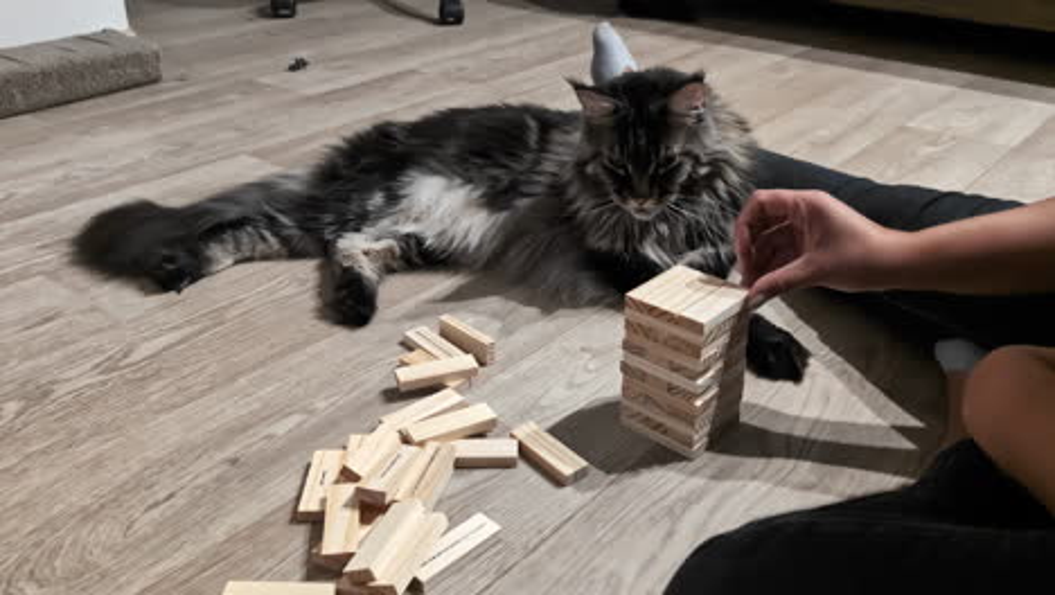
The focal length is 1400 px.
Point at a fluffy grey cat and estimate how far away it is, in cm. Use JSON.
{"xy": [483, 203], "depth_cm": 141.4}
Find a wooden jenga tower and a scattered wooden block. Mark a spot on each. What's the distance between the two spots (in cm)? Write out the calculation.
Wooden jenga tower: pixel (684, 359), depth ≈ 106.2 cm
Scattered wooden block: pixel (454, 424), depth ≈ 111.8 cm
Offset across the image ≈ 18.6 cm
Depth offset = 111.8 − 106.2 = 5.6 cm
Straight-line distance = √(offset across the image² + depth offset²) = √(18.6² + 5.6²) = 19.4 cm
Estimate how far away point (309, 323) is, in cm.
129.6
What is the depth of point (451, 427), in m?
1.116
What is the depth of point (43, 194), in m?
1.574
